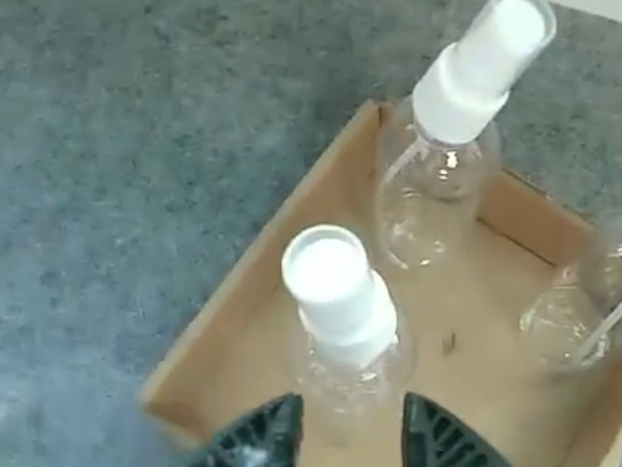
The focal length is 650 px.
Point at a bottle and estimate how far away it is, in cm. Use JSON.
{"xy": [440, 139], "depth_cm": 18.4}
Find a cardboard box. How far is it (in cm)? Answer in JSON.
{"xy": [569, 430], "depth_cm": 26.9}
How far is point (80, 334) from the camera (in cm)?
27.8
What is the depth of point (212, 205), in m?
0.29
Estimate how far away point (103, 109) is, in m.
0.31
